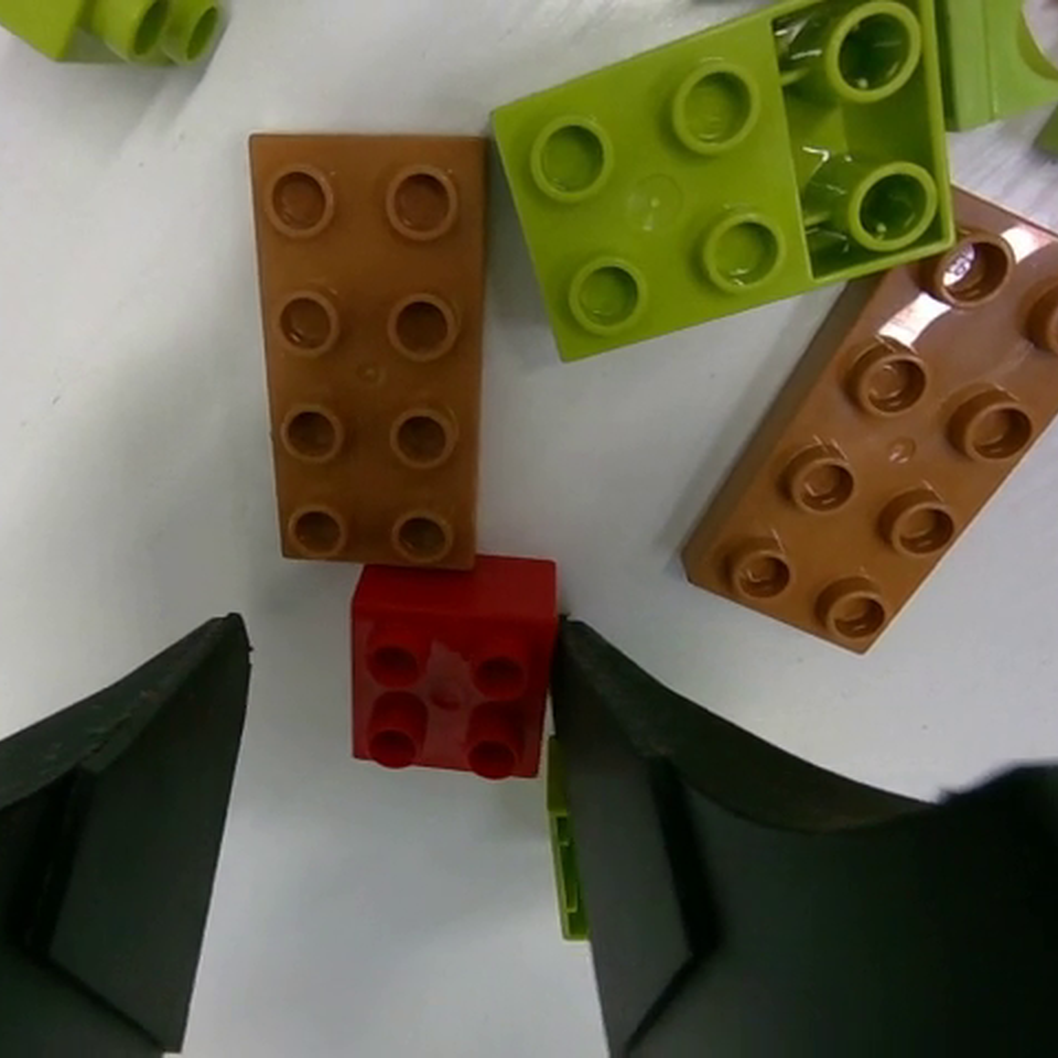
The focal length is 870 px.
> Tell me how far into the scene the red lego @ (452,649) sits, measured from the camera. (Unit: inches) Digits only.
5.2
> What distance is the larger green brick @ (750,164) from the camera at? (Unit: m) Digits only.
0.098
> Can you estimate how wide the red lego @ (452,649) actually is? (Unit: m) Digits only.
0.030
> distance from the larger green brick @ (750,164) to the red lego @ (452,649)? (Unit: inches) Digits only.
3.0
